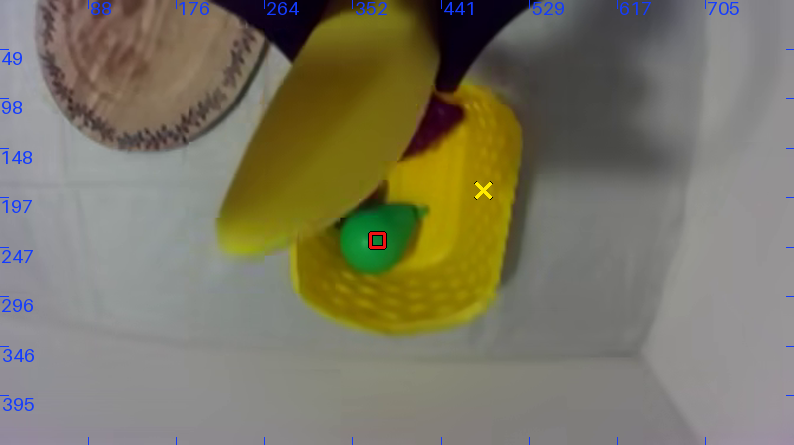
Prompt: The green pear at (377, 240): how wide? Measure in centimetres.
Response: About 7.7 cm.

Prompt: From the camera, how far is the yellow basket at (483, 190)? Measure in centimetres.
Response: I'd say 45.9 cm.

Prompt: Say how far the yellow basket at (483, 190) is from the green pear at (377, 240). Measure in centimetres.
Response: Straight line: 11.9 cm.

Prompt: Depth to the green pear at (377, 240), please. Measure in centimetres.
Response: The green pear at (377, 240) sits about 46.1 cm away.

